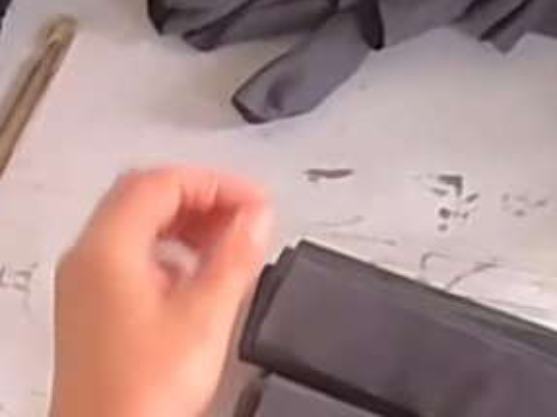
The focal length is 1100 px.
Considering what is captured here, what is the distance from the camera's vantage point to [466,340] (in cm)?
49.8

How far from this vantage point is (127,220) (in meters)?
0.412

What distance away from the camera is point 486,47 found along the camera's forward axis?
61.5 centimetres

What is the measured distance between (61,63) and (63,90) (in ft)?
0.057

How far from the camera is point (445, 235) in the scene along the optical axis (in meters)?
0.578

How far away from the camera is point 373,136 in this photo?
59.7 cm

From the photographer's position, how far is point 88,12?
0.612 metres

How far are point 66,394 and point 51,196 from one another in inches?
7.76

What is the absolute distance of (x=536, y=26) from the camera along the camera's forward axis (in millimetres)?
620

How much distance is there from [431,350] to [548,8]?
21.9 centimetres

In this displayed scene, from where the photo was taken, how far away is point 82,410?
384 mm

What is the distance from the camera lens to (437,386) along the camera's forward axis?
0.498 metres

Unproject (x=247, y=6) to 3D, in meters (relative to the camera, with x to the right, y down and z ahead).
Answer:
(-0.017, -0.110, 0.595)

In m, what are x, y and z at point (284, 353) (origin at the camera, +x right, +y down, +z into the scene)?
(0.003, 0.066, 0.504)

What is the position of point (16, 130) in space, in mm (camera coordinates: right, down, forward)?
(-141, -42, 585)

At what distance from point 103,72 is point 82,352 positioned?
24.4 cm

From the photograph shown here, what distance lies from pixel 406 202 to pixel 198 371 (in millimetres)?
220

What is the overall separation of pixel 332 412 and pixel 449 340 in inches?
2.53
